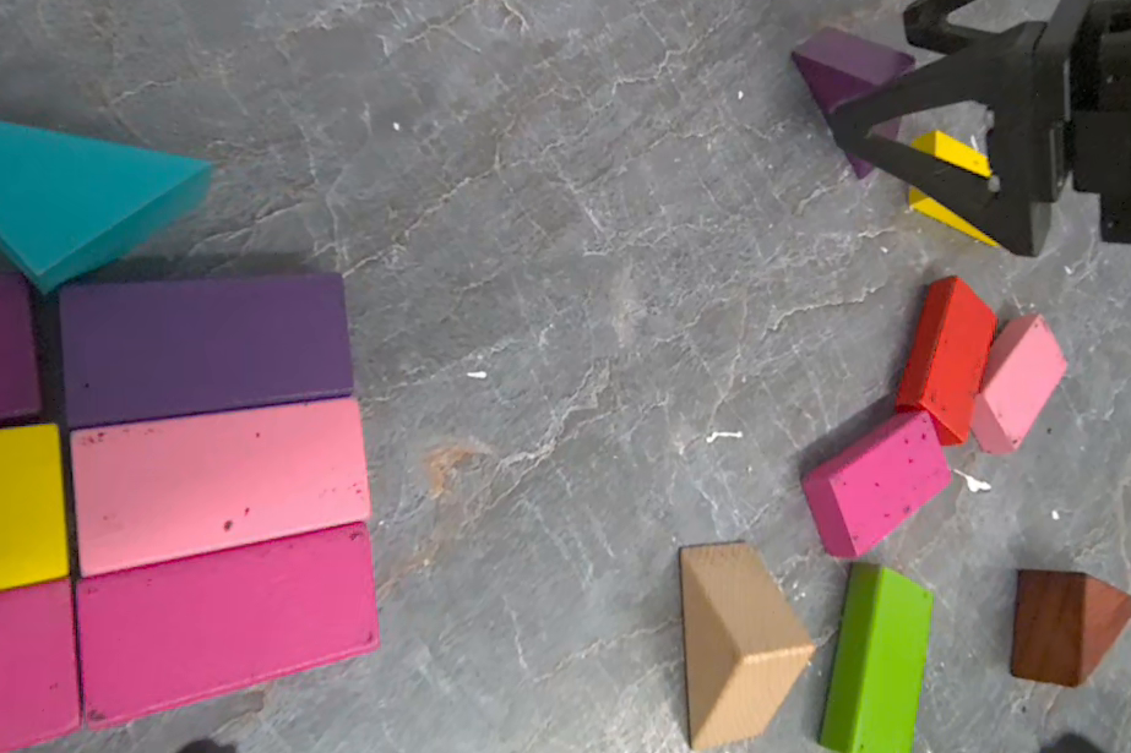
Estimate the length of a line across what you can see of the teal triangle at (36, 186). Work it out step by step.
Actual size ≈ 2.7 cm
Endpoints: (20, 268), (47, 131)
Size in the image = √((47 - 20)² + (268 - 131)²) = 140 px
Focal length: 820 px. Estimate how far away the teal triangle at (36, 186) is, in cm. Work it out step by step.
Distance = focal length · actual size / size in the image = 820 · 2.7 / 140 = 15.8 cm
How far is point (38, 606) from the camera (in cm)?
16.6
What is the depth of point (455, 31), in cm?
25.6
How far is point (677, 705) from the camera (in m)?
0.255
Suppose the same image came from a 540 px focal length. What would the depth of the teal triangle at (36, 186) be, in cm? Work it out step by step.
Distance = focal length · actual size / size in the image = 540 · 2.7 / 140 = 10.4 cm
